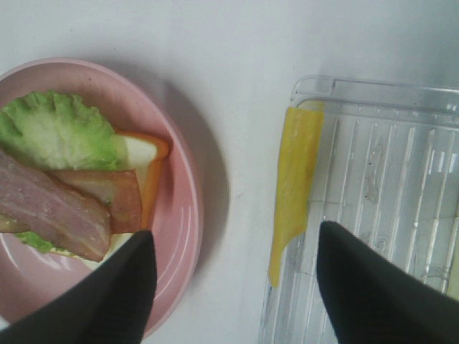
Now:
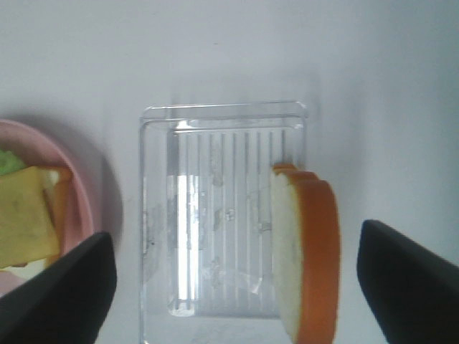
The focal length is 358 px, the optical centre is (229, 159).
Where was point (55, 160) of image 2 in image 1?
[152, 126]
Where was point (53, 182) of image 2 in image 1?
[148, 159]
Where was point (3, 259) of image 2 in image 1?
[72, 247]
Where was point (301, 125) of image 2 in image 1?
out of view
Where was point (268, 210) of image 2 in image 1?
[443, 249]
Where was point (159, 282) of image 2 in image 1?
[263, 309]
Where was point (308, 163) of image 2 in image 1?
out of view
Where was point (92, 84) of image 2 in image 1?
[212, 29]
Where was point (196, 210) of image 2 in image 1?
hidden
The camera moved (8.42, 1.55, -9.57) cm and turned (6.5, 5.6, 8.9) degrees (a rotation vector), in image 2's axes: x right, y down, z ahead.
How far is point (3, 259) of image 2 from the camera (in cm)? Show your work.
Same point in image 1: (72, 247)
Lens distortion: small
With the camera's turn undone = (72, 247) rotated by (-6.5, -5.6, -8.9) degrees = (41, 326)
Shift in y = 326 - 259 = 67 px
Pixels from centre = 326 - 159 = 167 px
Depth = (focal length * move down - pixels from centre * move ahead) / shift = (358 * 1.55 - 167 * (-9.57)) / 67 = (554.9 - (-1598.19)) / 67 = 2153.09 / 67 = 32.1 cm
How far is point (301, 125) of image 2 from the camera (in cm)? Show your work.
Same point in image 1: out of view, so can't triangulate
Estimated depth ≈ 32.1 cm
